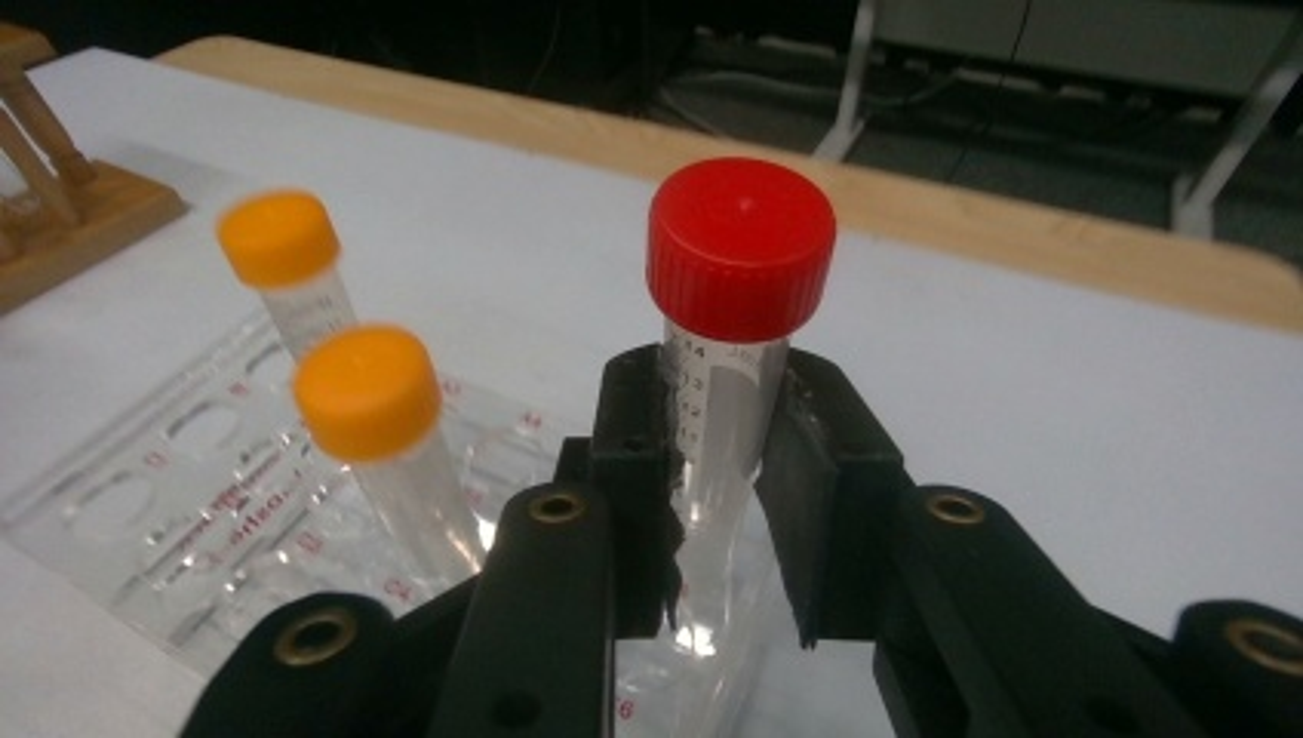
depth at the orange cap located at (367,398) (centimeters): 9.8
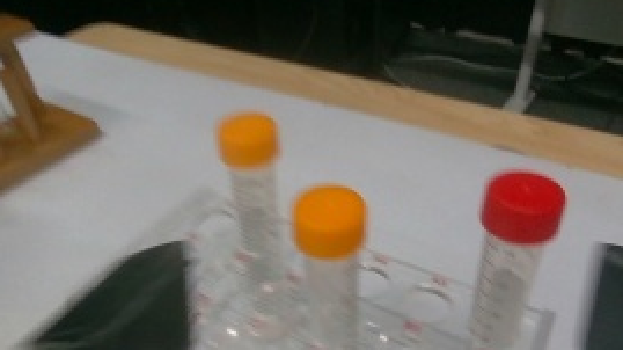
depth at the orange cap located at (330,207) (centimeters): 13.6
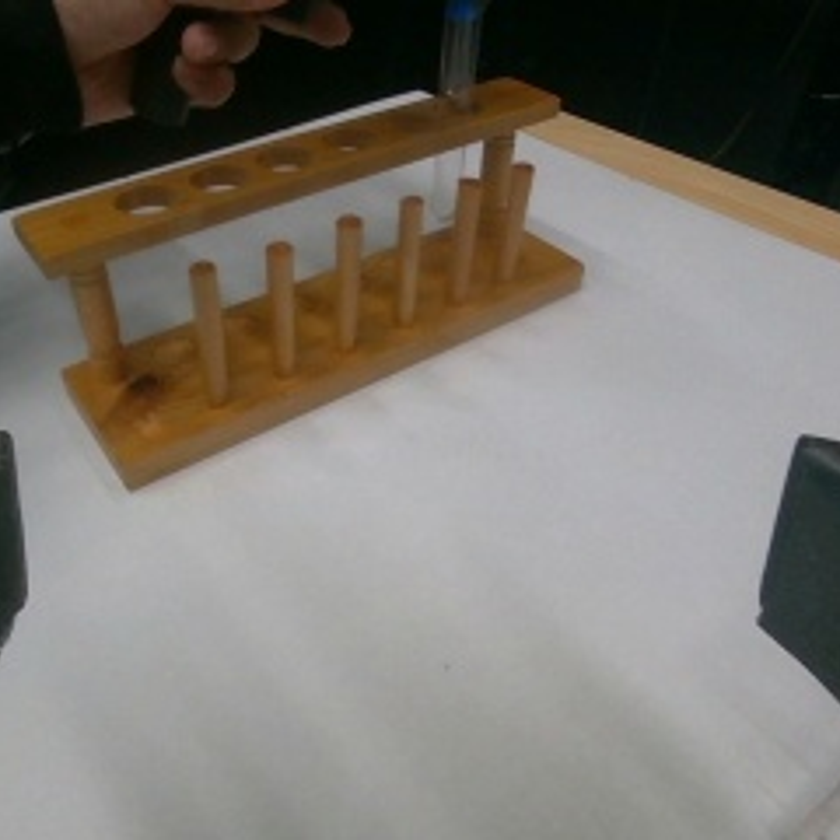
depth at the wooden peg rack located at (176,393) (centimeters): 30.4
